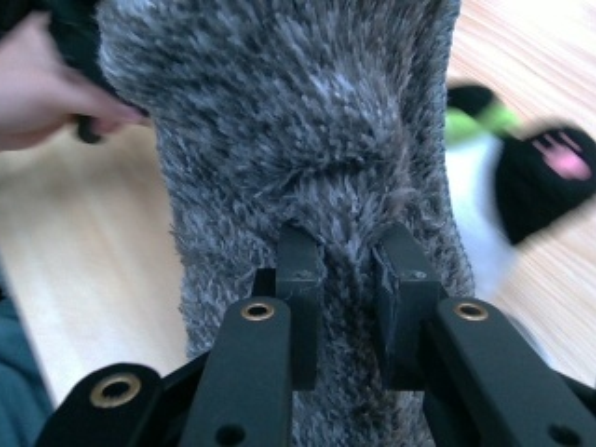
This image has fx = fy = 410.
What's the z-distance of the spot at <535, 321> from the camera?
25.7cm.
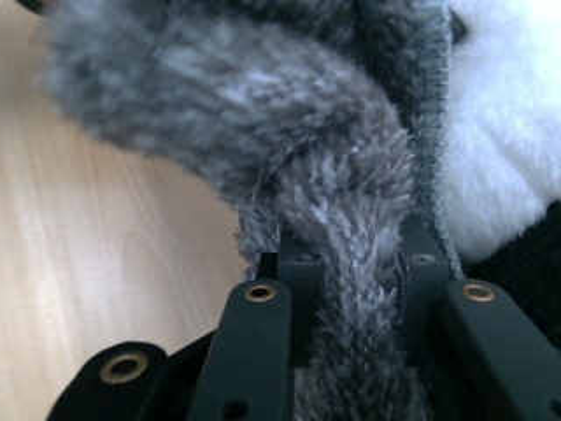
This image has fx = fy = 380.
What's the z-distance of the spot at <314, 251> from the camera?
8.1cm.
